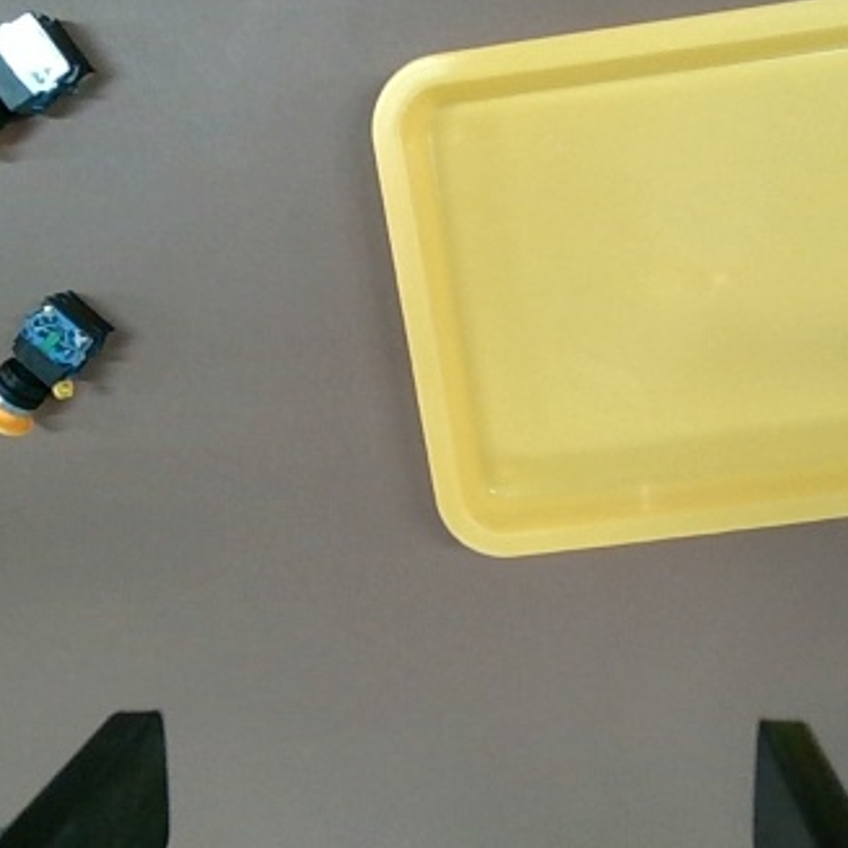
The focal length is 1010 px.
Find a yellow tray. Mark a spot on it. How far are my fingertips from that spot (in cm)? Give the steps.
Where the fingertips would meet: at (472, 740), depth ≈ 16.4 cm
Yellow tray: at (727, 512), depth ≈ 54.6 cm
Ahead = object depth − fingertip depth = 54.6 − 16.4 = 38.2 cm
Right of the fingertips ≈ 11.4 cm
Down from the fingertips ≈ 1.5 cm
Total distance = √(ahead² + right² + down²) = √(38.2² + 11.4² + 1.5²) = 39.9 cm
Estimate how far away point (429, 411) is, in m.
0.528
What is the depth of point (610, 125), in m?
0.518
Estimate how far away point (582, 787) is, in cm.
61.7
